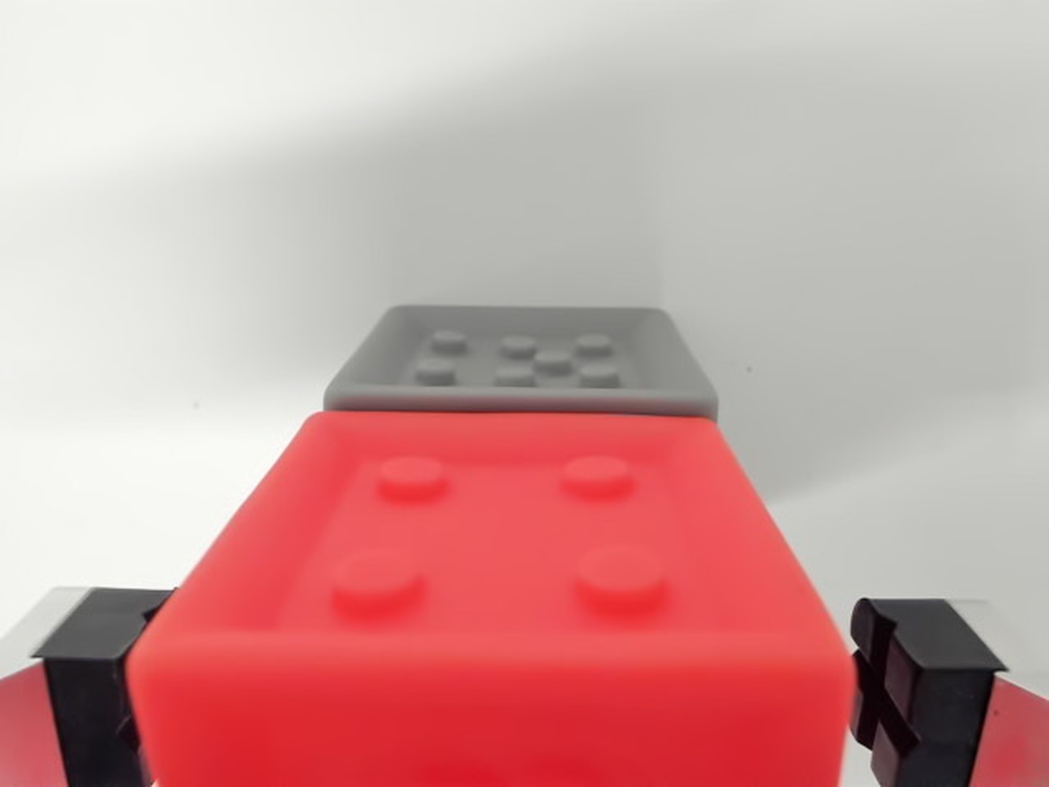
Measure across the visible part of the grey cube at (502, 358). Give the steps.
Actual size ≈ 5.2 cm
Opposite edges: (354, 355), (696, 364)
Size in the image = √((696 − 354)² + (364 − 355)²) = 342 px
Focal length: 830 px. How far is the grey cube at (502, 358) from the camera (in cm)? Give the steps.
Depth = focal length × actual size / size in the image = 830 × 5.2 / 342 = 12.6 cm
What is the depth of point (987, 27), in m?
0.14
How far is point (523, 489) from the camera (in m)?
0.09
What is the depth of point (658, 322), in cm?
15.3
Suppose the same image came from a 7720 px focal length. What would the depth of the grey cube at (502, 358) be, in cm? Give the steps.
Depth = focal length × actual size / size in the image = 7720 × 5.2 / 342 = 117.4 cm
